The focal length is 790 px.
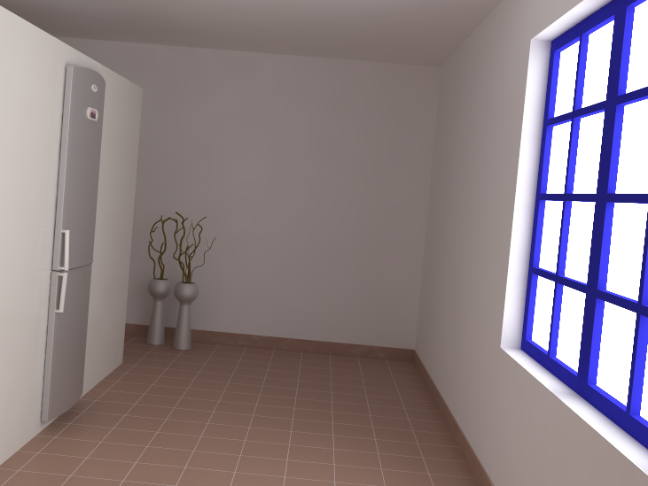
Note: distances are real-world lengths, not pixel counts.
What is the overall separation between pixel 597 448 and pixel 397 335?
4.35 m

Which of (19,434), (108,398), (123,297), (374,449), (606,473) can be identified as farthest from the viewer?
(123,297)

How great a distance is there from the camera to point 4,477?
134 inches

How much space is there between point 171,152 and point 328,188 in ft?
4.50

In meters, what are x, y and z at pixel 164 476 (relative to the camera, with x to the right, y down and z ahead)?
(-0.73, 1.07, 3.60)

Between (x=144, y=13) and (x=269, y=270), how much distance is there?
2.38 metres

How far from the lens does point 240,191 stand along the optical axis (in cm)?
666

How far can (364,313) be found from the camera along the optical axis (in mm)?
6730

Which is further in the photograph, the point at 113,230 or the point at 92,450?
the point at 113,230

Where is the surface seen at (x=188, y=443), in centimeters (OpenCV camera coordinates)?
(-71, 104, 409)

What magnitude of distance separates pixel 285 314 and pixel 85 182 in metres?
2.86

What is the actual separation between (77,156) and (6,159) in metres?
0.77

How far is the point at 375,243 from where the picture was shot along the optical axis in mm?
6693

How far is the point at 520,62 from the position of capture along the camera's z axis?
379cm

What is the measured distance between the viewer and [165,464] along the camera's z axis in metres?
3.76

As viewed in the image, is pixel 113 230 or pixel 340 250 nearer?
pixel 113 230

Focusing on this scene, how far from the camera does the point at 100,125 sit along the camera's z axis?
174 inches

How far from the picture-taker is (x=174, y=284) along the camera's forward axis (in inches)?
264

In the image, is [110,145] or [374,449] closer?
[374,449]

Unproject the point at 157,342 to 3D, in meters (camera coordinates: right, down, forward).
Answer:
(-1.37, 0.82, 6.42)

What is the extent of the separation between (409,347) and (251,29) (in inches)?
116

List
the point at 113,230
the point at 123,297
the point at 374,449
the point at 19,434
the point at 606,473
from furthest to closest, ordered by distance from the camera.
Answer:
the point at 123,297
the point at 113,230
the point at 374,449
the point at 19,434
the point at 606,473

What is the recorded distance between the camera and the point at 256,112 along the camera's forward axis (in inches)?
261
